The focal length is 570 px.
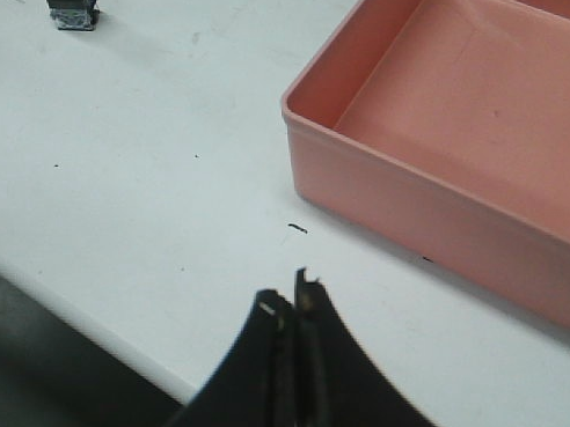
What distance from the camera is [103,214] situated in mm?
419

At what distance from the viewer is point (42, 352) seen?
1.149 m

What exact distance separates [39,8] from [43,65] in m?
0.076

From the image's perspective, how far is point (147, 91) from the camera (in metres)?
0.480

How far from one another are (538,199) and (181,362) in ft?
0.924

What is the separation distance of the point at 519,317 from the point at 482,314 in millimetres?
24

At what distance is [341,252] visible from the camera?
408 millimetres

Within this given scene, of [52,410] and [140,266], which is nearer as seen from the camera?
[140,266]

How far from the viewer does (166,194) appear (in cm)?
42.8

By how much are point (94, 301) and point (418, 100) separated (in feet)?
0.977

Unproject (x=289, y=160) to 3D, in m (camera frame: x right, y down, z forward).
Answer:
(0.003, -0.042, 0.447)

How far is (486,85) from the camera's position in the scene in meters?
0.485

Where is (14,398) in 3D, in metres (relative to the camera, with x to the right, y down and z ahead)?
(-0.508, 0.346, 1.102)

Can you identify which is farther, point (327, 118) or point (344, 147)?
point (327, 118)

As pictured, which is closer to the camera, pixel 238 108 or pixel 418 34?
pixel 238 108

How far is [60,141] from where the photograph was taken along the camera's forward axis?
0.451m

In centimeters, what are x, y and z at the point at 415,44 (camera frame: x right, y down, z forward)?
(11.8, -15.2, 50.8)

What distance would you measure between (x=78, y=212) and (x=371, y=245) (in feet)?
0.703

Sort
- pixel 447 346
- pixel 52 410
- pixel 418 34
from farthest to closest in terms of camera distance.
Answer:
pixel 52 410, pixel 418 34, pixel 447 346

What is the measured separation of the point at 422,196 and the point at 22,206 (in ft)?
0.936

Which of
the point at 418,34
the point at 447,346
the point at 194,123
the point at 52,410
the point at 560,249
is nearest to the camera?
the point at 560,249

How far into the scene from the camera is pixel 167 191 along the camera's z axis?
43.0 centimetres

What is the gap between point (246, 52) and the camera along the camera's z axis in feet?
1.661
